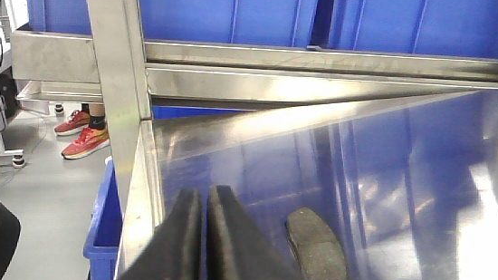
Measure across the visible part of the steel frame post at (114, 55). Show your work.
Real size ~ 6.4 cm
Edges: (96, 59), (143, 51)
Apparent size = sqrt((143 - 96)**2 + (59 - 51)**2) = 48 px
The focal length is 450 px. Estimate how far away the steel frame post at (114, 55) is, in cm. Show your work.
Distance from the camera = focal length * real size / apparent size = 450 * 6.4 / 48 = 60.0 cm
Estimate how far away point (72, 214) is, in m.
1.831
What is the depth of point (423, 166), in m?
0.471
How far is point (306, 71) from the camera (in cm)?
69.3
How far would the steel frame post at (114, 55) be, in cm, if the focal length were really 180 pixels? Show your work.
Distance from the camera = focal length * real size / apparent size = 180 * 6.4 / 48 = 24.0 cm
